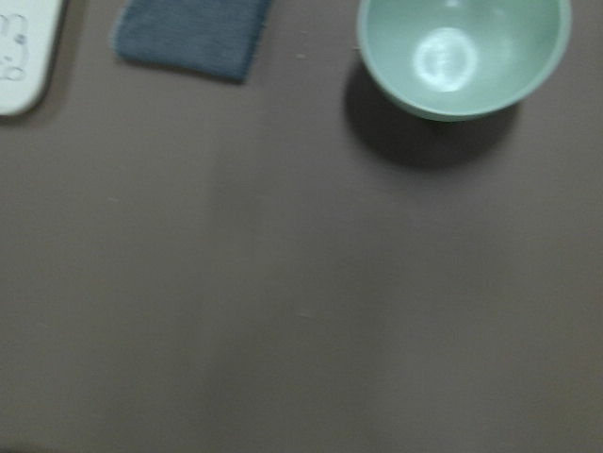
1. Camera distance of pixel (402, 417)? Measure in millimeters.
Approx. 313 mm
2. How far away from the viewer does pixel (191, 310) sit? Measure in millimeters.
Approx. 340 mm
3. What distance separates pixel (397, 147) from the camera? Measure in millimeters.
Approx. 336 mm
